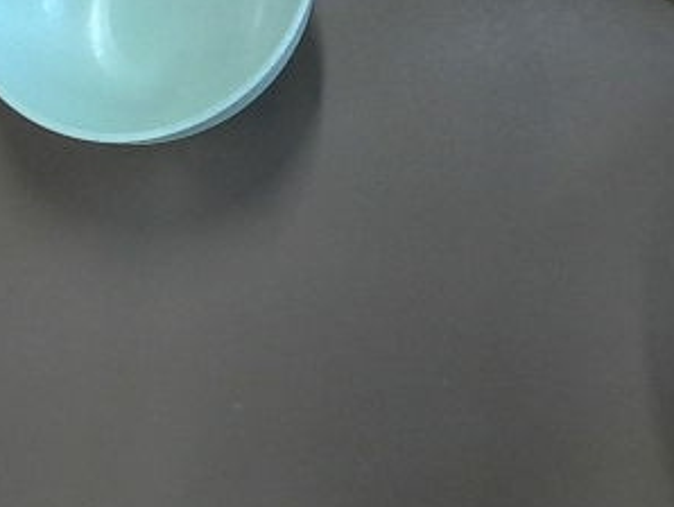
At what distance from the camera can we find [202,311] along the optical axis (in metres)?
0.397

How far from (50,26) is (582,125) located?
0.206 metres

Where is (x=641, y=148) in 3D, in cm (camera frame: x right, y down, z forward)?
(10.9, -3.8, 38.2)

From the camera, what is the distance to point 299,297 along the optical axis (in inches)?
15.44

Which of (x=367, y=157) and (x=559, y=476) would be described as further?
(x=367, y=157)

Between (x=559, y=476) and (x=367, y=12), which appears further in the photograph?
(x=367, y=12)

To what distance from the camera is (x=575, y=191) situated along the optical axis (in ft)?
1.257

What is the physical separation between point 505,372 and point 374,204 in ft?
0.253

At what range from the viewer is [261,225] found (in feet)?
1.306

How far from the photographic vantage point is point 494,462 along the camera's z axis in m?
0.374

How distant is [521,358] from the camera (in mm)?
378

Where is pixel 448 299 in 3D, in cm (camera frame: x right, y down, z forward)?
(4.1, 1.7, 38.4)

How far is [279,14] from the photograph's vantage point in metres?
0.391

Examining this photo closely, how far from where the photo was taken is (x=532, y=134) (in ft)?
1.273

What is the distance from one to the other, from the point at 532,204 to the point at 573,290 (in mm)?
34

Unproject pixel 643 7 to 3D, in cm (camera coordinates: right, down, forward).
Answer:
(11.3, -9.1, 38.8)

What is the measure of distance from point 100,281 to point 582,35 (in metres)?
0.205

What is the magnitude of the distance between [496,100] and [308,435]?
14.2 centimetres

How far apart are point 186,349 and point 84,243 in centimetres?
5.9

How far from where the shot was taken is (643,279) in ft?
1.232
